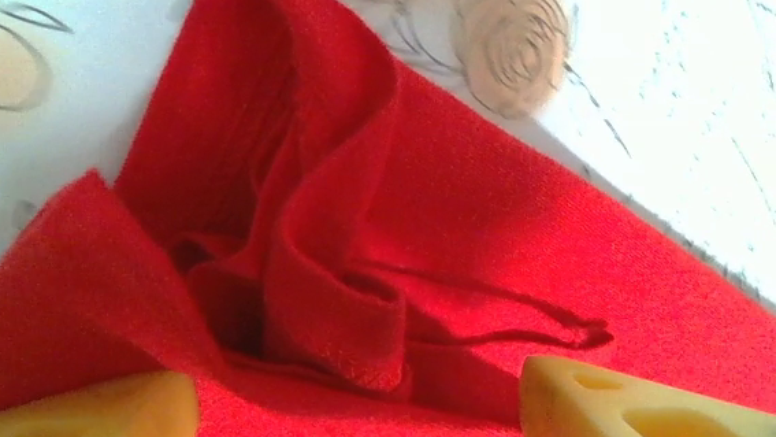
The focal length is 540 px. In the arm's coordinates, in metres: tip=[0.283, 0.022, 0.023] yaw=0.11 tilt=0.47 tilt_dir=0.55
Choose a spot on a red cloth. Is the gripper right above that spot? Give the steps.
Red cloth: at (318, 240)
Spot straight below the gripper: (341, 368)
Error right in the image ~ -0.002 m
Error up in the image ~ 0.023 m
Image right, in the arm's axes = (cos(yaw), sin(yaw)) = (cos(0.11), sin(0.11)) = (0.994, 0.110)
Image up, in the arm's axes = (-sin(yaw), cos(yaw)) = (-0.110, 0.994)
Move = error right * image right + error up * image up = -0.002 * (0.994, 0.110) + 0.023 * (-0.110, 0.994) = (-0.005, 0.023) m
Target = tip + move = (0.283, 0.022) + (-0.005, 0.023) = (0.278, 0.045) m
Length of the move = sqrt((-0.005)**2 + 0.023**2) = 0.024 m
Lined up (within 0.02 m)? 0.024 >= 0.02, so no
